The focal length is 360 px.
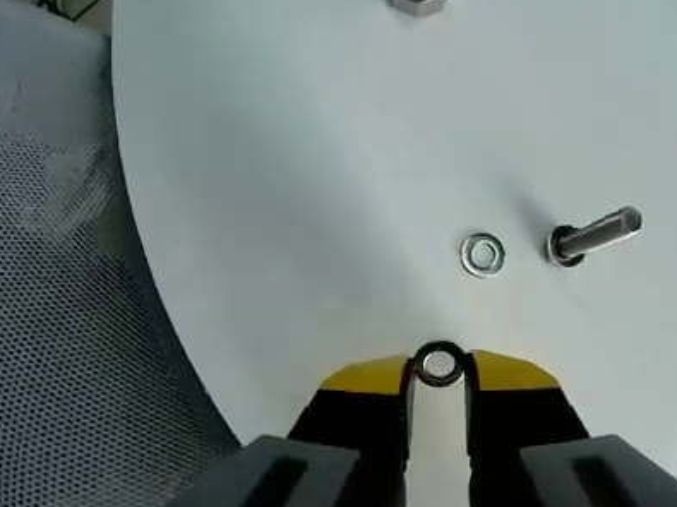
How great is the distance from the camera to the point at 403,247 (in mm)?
158

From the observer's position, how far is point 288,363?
16.1 cm

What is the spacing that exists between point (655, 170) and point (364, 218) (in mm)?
162

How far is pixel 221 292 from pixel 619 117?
0.230 meters

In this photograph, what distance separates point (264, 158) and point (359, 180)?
0.165ft

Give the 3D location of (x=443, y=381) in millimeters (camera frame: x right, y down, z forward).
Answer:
(36, 48, 124)

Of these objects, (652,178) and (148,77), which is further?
(148,77)

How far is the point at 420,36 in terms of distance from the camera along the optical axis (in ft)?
0.561

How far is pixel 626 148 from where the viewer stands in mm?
142

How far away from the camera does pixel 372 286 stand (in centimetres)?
15.8

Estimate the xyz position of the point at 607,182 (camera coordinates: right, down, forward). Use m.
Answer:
(0.133, -0.032, 0.143)

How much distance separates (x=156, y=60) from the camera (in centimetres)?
20.5

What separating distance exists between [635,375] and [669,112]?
161 mm

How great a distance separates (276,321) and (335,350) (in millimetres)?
29

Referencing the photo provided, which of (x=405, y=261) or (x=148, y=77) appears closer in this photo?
(x=405, y=261)

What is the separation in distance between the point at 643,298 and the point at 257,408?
0.642 ft

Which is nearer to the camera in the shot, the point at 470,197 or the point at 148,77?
the point at 470,197

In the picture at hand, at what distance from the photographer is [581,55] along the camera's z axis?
0.500 ft

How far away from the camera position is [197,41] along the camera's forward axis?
19.9 centimetres

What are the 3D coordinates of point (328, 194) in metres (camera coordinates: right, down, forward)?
(-0.005, -0.027, 0.167)

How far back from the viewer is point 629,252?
0.448 feet
